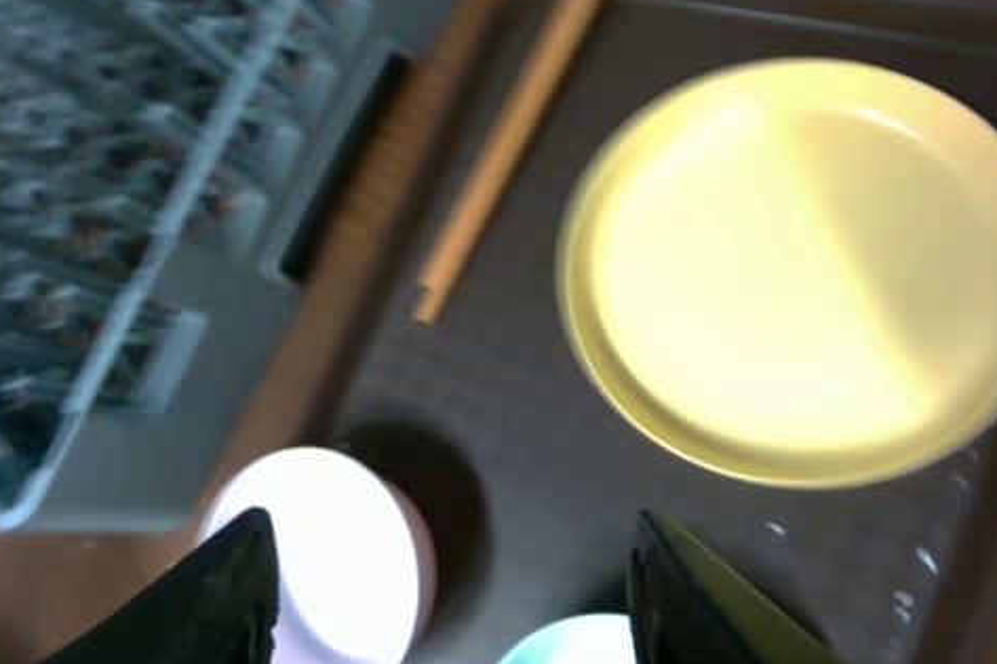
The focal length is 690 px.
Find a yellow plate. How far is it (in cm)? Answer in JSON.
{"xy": [810, 239], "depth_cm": 30.0}
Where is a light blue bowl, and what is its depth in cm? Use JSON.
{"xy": [570, 660], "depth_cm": 27.3}
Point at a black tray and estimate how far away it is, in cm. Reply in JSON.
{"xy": [542, 475], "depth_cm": 32.5}
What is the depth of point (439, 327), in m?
0.364
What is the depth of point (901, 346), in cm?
27.6
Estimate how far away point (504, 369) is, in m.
0.345
